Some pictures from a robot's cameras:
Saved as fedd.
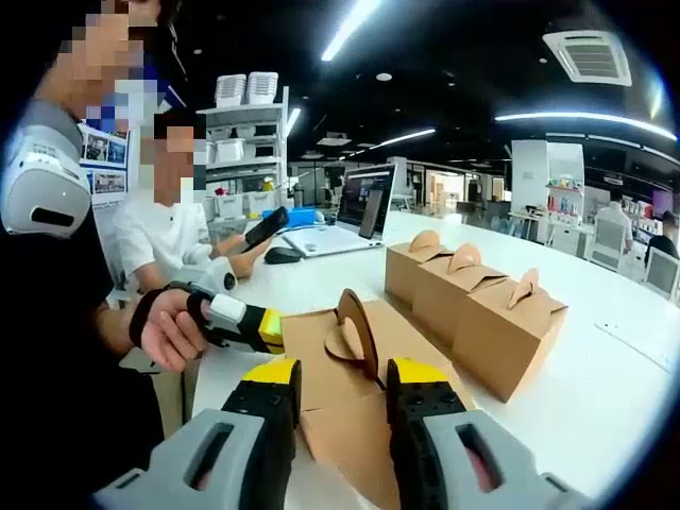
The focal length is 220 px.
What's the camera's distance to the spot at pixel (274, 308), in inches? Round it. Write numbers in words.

fourteen inches

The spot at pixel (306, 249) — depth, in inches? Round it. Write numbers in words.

twenty-five inches

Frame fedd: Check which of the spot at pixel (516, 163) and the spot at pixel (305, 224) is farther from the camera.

the spot at pixel (516, 163)

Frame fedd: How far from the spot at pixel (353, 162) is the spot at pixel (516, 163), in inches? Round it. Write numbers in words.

one hundred sixty-one inches

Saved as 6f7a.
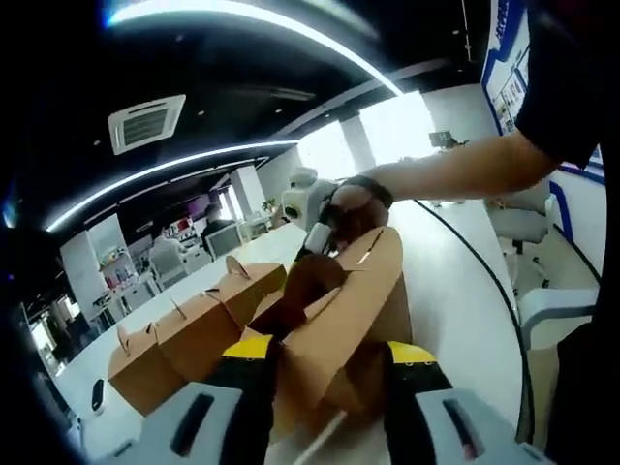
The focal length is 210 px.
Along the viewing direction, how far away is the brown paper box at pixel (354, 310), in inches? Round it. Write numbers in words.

five inches

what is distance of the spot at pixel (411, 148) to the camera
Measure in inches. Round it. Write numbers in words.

one hundred thirty-six inches

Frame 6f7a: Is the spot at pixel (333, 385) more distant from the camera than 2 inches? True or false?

true

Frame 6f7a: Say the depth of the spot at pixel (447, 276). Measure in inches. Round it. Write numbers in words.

ten inches

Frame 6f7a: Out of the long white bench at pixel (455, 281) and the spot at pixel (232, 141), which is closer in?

the long white bench at pixel (455, 281)

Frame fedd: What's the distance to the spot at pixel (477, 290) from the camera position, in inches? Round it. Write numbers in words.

eight inches

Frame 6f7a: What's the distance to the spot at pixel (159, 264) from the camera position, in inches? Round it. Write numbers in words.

seventy-six inches

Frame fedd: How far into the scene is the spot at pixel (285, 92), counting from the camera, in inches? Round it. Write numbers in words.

sixty-four inches

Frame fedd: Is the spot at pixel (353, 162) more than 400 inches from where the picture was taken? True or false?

false

